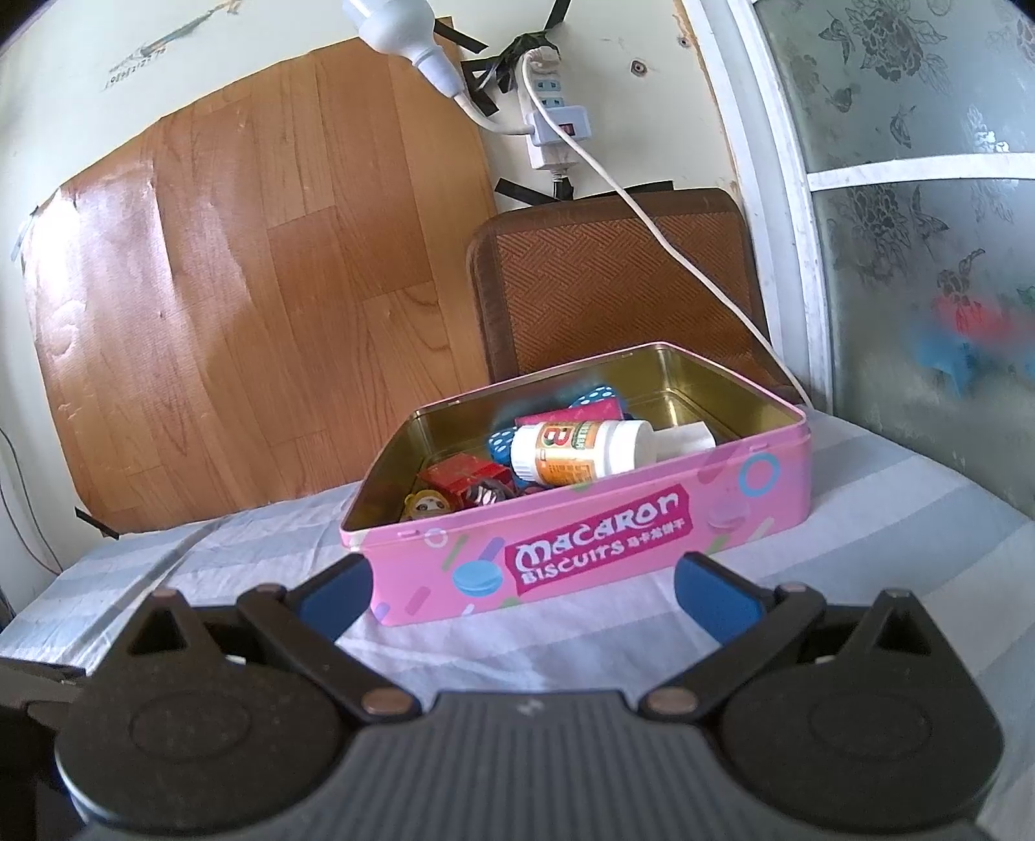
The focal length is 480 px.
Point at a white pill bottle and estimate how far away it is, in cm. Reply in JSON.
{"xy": [562, 451], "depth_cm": 33.9}
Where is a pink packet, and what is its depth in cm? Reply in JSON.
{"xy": [605, 404], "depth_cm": 42.3}
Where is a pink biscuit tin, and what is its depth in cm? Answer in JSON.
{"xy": [558, 541], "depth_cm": 25.8}
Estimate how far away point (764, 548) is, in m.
0.257
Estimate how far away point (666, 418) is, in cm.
50.8
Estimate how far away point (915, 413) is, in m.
0.416
